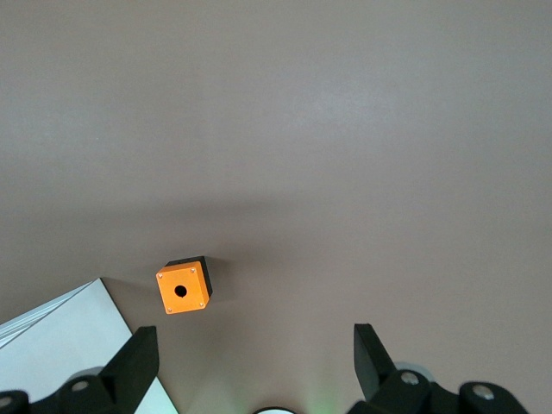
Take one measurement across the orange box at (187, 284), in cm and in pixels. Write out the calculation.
Physical span ≈ 8.6 cm
Edges: (160, 291), (209, 279)
Span in pixels = √((209 − 160)² + (291 − 279)²) = 50 px
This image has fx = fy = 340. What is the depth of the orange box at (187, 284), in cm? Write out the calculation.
Distance from the camera = focal length × physical span / span in pixels = 340 × 8.6 / 50 = 58.5 cm
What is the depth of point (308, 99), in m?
0.570
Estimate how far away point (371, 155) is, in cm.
58.3
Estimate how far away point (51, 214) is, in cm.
62.5
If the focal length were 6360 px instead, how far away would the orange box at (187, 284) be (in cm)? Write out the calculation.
Distance from the camera = focal length × physical span / span in pixels = 6360 × 8.6 / 50 = 1093.9 cm
